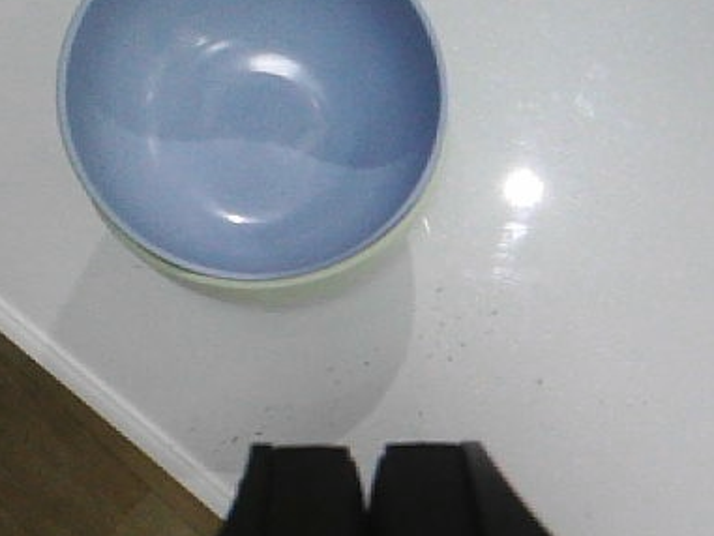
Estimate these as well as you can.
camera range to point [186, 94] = 0.37 meters
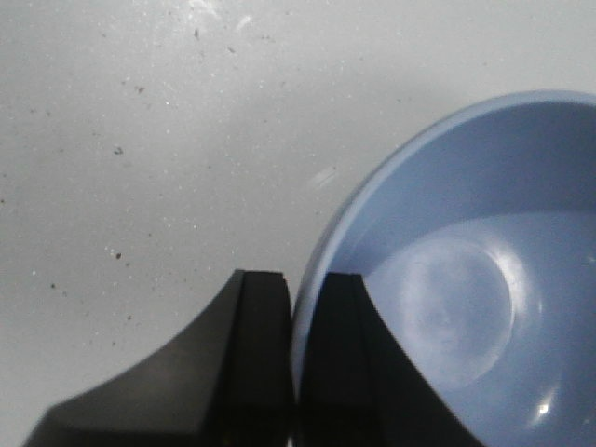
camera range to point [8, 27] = 0.16 meters
